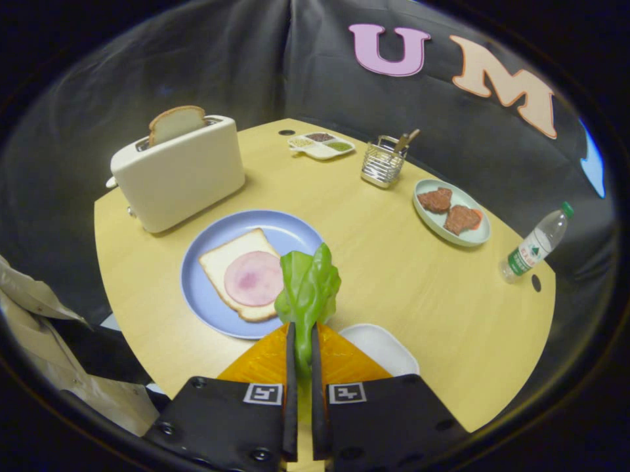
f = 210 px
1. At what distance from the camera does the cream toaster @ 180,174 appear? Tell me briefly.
26.8 centimeters from the camera.
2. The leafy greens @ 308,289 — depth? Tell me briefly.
The depth is 14.2 centimeters.
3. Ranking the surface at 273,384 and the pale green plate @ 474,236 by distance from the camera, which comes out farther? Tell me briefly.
That's the pale green plate @ 474,236.
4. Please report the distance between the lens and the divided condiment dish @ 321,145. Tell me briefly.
Around 55.2 centimeters.
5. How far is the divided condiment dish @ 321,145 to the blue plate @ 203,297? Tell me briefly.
Estimated: 51.9 centimeters.
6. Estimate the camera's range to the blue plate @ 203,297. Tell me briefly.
I'd say 23.9 centimeters.
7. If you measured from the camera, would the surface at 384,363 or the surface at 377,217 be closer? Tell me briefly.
It's the surface at 384,363.
